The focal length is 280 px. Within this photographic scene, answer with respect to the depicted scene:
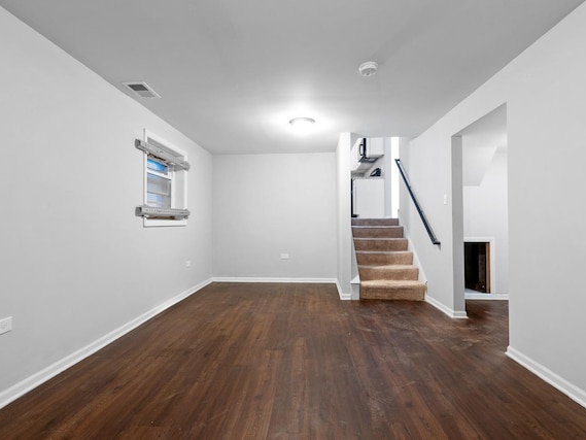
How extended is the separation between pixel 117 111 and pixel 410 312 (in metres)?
3.87

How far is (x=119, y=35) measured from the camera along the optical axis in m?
1.86

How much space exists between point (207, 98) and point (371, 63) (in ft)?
5.35

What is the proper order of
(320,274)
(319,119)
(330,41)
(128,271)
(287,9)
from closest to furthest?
(287,9) < (330,41) < (128,271) < (319,119) < (320,274)

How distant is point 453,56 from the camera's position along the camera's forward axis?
2155mm

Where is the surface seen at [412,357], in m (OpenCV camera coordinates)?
(0.96, 1.10, 2.25)

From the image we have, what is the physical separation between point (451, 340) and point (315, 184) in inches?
130

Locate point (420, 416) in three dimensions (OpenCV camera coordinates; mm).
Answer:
(705, 1090, 1546)

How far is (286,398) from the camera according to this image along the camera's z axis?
5.58ft

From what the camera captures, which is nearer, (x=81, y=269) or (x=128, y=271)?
(x=81, y=269)

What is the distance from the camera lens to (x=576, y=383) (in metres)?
1.70

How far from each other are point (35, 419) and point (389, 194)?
6368mm

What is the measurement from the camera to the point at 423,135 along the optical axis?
13.3 ft

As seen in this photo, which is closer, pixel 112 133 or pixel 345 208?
pixel 112 133

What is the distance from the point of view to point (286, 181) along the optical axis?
5.20 meters

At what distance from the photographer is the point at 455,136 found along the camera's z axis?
321cm

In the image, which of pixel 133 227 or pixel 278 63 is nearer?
pixel 278 63

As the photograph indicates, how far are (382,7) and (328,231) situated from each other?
378 cm

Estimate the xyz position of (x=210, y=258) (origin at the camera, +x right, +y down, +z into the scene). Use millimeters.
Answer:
(-1560, 718, 5174)

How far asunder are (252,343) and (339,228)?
227cm

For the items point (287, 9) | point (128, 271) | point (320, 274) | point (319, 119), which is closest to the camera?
point (287, 9)

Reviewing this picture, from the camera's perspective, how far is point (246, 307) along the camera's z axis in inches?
141

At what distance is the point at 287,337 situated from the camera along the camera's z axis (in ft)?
8.64
